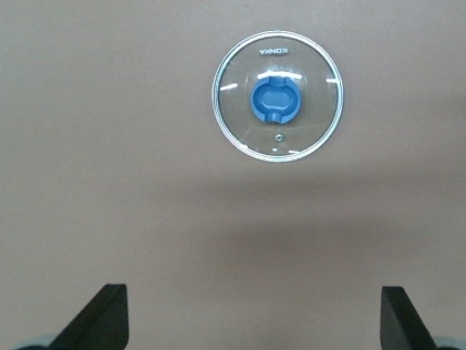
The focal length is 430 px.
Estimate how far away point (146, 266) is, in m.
0.606
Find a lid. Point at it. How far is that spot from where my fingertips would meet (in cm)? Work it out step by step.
Where the fingertips would meet: pixel (256, 294), depth ~ 16.4 cm
Lid: pixel (280, 94), depth ~ 52.9 cm
Ahead = object depth - fingertip depth = 52.9 - 16.4 = 36.5 cm
Right of the fingertips ~ 0.7 cm
Down from the fingertips ~ -10.8 cm
Straight-line distance = sqrt(ahead**2 + right**2 + down**2) = sqrt(36.5**2 + 0.7**2 + (-10.8)**2) = 38.1 cm
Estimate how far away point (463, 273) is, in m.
0.589
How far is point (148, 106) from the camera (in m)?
0.575
